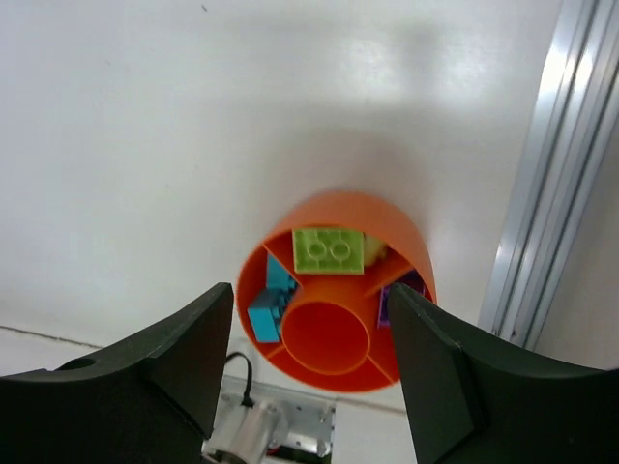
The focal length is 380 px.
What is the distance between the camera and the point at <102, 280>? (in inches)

17.6 inches

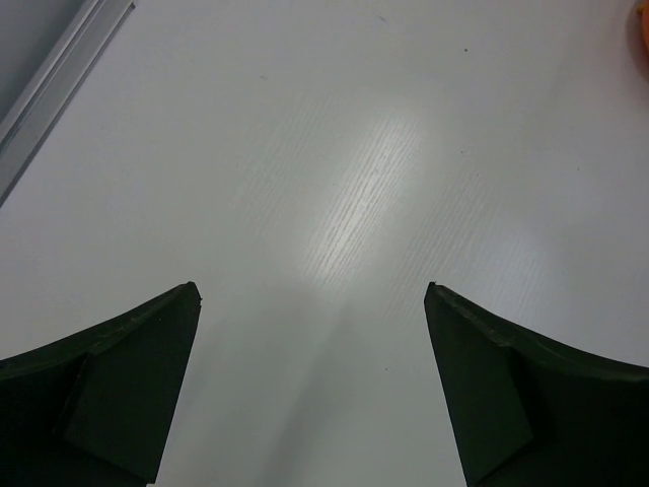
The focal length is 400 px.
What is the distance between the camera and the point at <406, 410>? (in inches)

13.9 inches

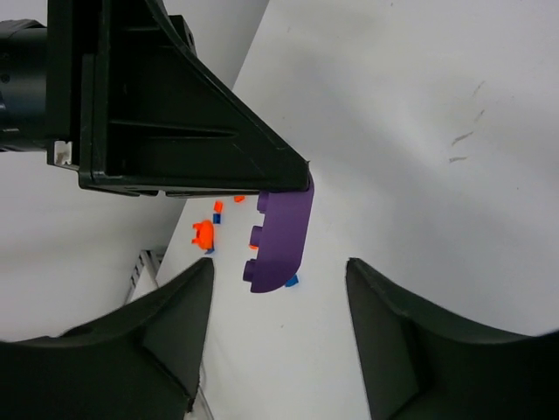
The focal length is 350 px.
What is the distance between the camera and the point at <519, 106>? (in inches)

9.8 inches

